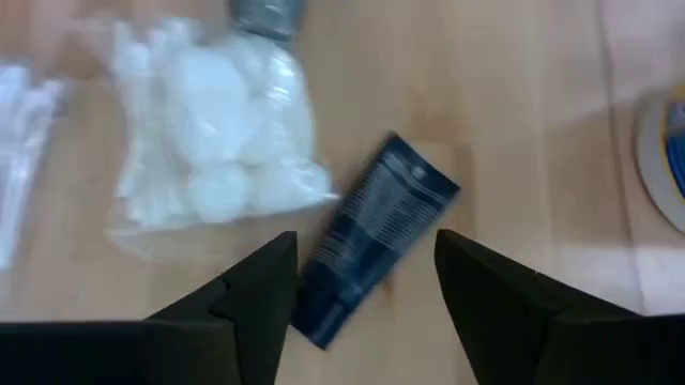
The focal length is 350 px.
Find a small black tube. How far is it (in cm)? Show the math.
Pixel: (373, 235)
Opposite edges: (331, 219), (391, 269)
Size in pixels = √((391 - 331)² + (269 - 219)²) = 78 px
Real size ≈ 3.4 cm
Depth = focal length × real size / size in pixels = 350 × 3.4 / 78 = 15.3 cm
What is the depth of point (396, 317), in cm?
16.6
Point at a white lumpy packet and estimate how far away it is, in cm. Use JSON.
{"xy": [221, 160], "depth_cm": 13.6}
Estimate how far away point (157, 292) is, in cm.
15.0
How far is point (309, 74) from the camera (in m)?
0.179
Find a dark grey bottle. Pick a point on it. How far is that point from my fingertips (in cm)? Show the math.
Where the fingertips would meet: pixel (374, 250), depth ≈ 10.9 cm
Dark grey bottle: pixel (264, 16), depth ≈ 15.6 cm
Forward = object depth - fingertip depth = 15.6 - 10.9 = 4.7 cm
Right of the fingertips ≈ -4.4 cm
Down from the fingertips ≈ -9.7 cm
Distance = √(forward² + right² + down²) = √(4.7² + (-4.4)² + (-9.7)²) = 11.6 cm
